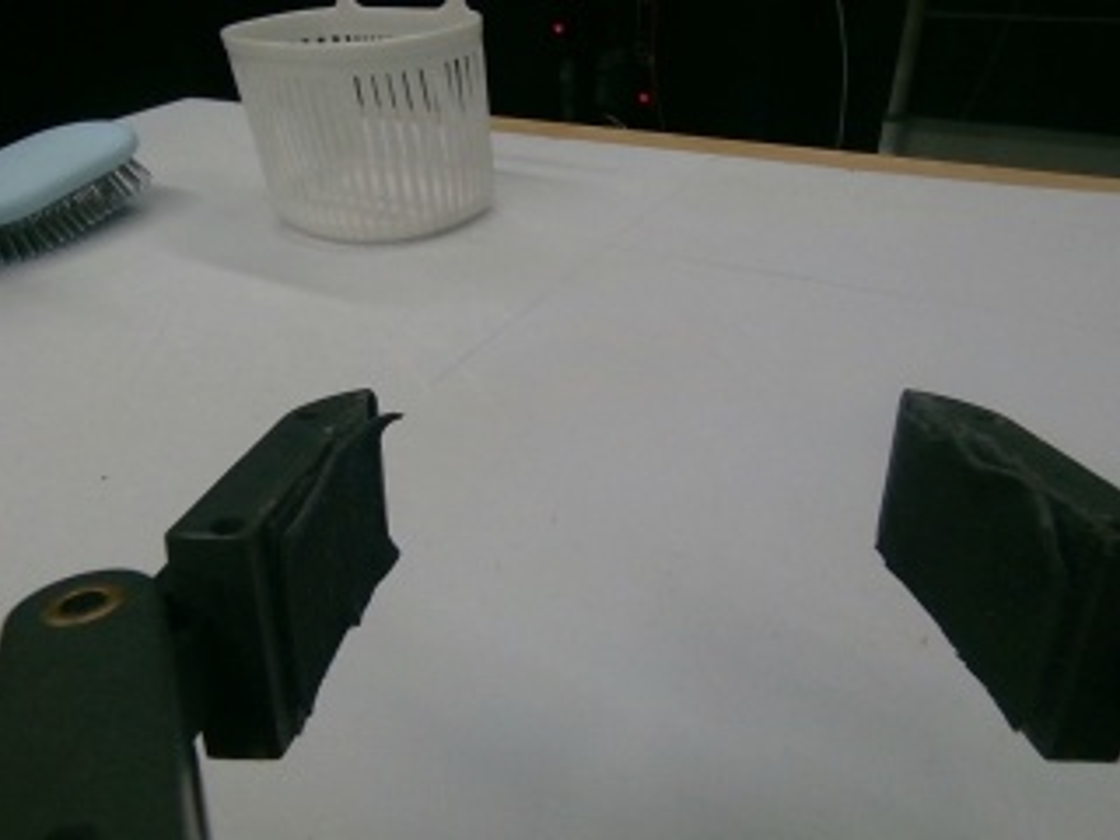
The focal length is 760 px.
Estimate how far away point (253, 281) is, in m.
0.354
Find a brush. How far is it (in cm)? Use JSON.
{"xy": [29, 197], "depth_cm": 38.4}
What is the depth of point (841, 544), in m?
0.199
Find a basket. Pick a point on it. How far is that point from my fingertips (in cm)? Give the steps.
Where the fingertips would meet: pixel (632, 463), depth ≈ 11.2 cm
Basket: pixel (358, 78), depth ≈ 32.8 cm
Ahead = object depth − fingertip depth = 32.8 − 11.2 = 21.6 cm
Right of the fingertips ≈ -10.1 cm
Down from the fingertips ≈ -15.4 cm
Straight-line distance = √(ahead² + right² + down²) = √(21.6² + (-10.1)² + (-15.4)²) = 28.4 cm
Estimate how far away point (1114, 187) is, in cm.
42.5
